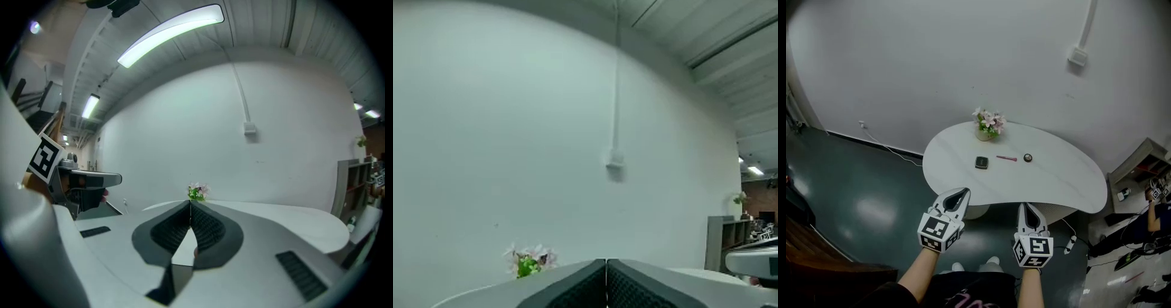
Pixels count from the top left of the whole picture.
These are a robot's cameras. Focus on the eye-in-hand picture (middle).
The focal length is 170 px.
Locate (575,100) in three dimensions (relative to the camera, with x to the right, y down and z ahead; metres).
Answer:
(-0.051, -0.280, 0.874)

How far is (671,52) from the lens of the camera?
56.81 inches

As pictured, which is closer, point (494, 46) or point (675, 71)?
point (494, 46)

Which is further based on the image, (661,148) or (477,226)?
(661,148)

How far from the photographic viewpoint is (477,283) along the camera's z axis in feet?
1.61

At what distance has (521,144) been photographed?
0.71 meters

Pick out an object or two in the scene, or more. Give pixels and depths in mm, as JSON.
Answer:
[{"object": "flowers", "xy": [530, 260], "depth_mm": 414}]

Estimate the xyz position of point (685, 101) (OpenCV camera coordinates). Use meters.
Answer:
(0.867, -0.487, 1.333)

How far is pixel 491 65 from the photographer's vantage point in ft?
2.41

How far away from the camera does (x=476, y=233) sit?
1.810ft

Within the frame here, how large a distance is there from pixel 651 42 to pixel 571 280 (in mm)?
1780

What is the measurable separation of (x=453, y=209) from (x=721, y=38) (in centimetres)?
222.3

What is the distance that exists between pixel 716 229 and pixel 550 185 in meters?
1.32

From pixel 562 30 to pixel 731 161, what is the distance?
2080 millimetres

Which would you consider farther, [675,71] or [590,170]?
[675,71]

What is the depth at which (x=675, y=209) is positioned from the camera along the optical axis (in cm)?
99.1

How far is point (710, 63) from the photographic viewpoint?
1373 millimetres

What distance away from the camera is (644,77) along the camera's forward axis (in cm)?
115.3
